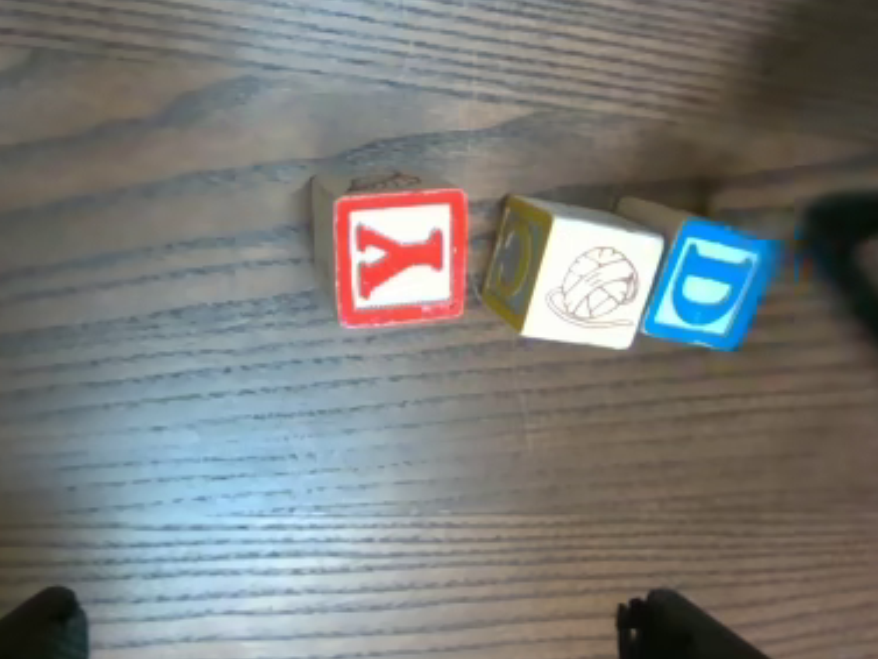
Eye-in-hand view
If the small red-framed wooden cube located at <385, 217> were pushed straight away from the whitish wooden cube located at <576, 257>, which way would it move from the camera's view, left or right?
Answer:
Left.
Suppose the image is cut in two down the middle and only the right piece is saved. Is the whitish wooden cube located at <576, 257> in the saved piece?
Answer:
Yes.
